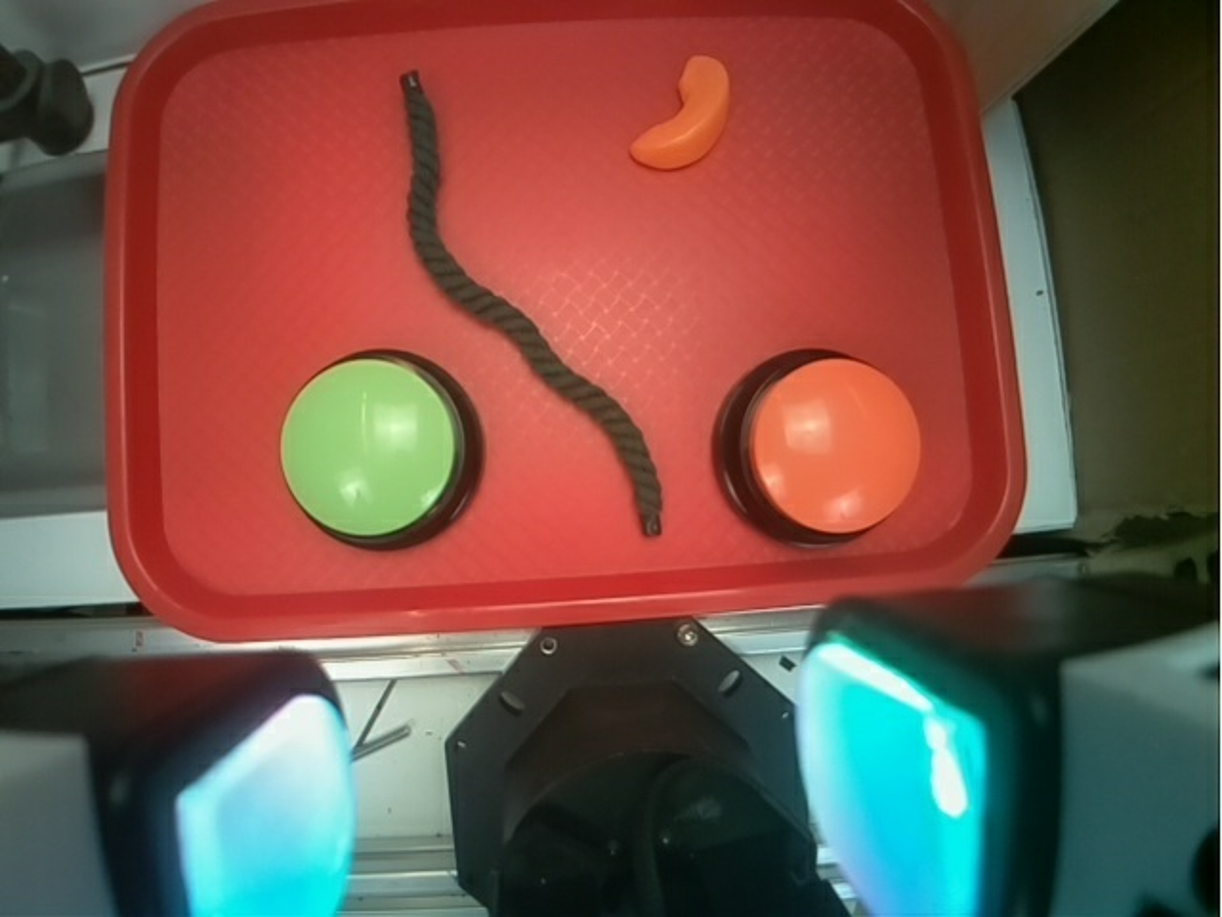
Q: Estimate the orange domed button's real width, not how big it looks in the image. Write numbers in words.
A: Seven centimetres
